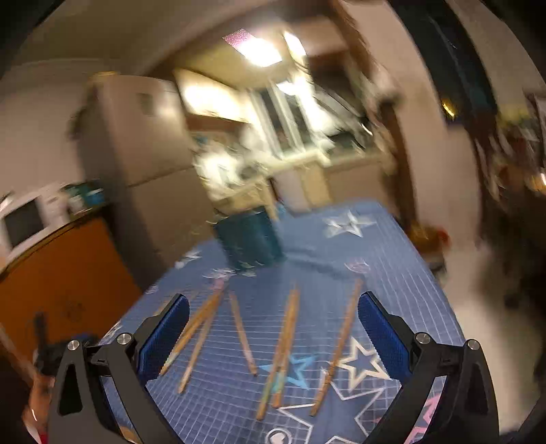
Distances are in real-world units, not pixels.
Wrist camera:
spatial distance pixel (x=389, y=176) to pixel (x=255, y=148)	8.4 feet
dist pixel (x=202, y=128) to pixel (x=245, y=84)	4.3 feet
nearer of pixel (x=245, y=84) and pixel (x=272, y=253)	pixel (x=272, y=253)
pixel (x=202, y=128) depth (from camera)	7.7 feet
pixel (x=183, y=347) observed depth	1.0 feet
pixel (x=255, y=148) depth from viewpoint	10.9 feet
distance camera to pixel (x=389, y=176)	4.1 feet
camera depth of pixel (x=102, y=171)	2.8 feet
